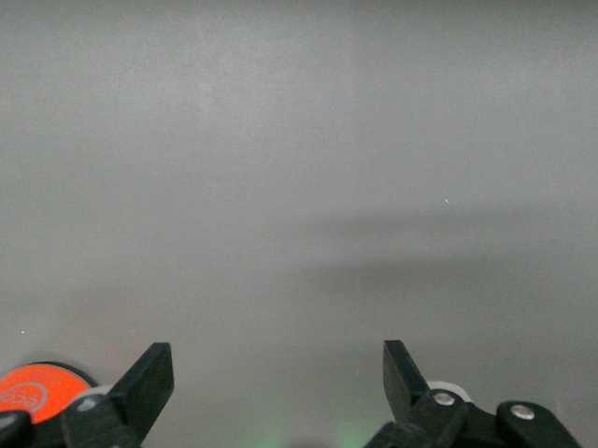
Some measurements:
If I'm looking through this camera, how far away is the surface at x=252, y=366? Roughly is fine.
Somewhere near 61 centimetres.
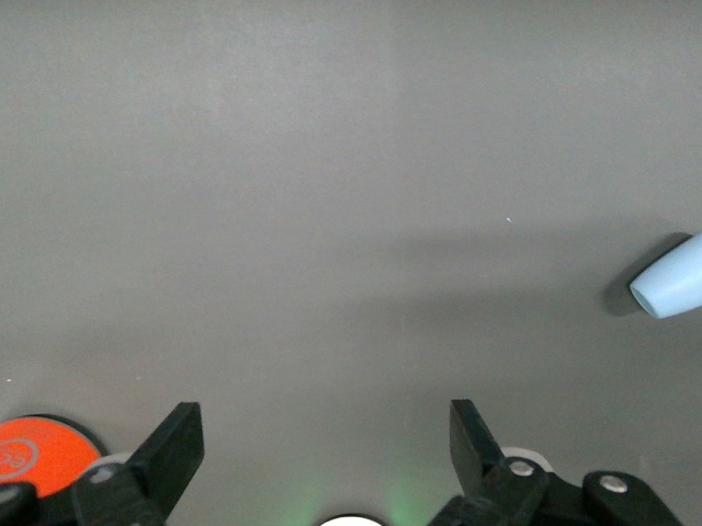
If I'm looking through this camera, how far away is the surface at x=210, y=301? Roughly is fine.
Somewhere near 56 centimetres.
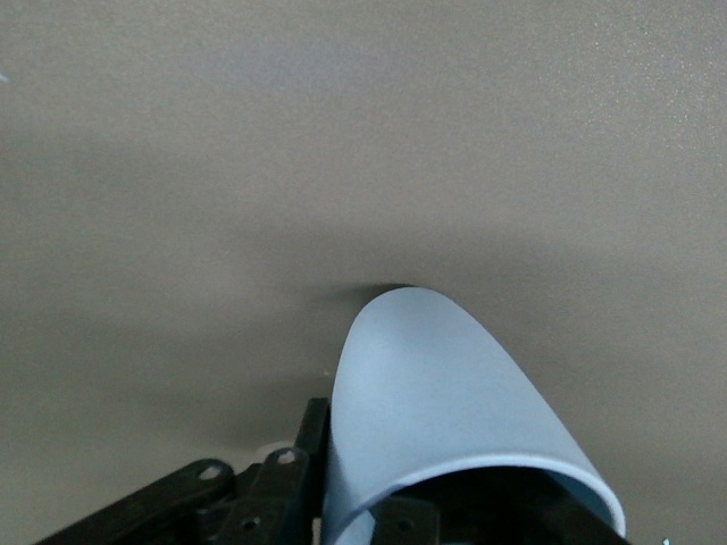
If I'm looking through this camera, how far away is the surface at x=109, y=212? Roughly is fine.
Somewhere near 18 centimetres.
